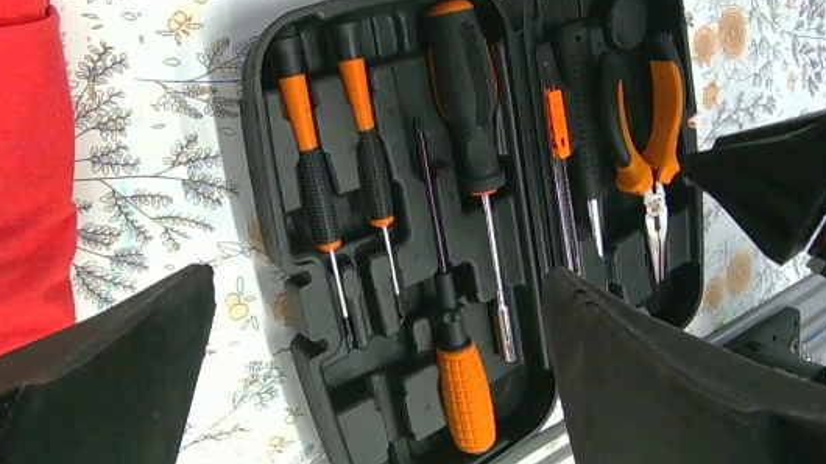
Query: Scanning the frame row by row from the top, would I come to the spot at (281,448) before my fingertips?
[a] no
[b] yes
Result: a
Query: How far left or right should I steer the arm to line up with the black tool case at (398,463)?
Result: 8 millimetres right.
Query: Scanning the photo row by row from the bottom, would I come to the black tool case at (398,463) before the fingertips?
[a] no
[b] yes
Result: b
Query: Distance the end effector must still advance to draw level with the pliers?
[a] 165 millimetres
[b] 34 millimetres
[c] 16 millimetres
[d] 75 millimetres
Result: a
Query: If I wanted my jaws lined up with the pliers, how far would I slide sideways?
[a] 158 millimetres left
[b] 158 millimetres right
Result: b
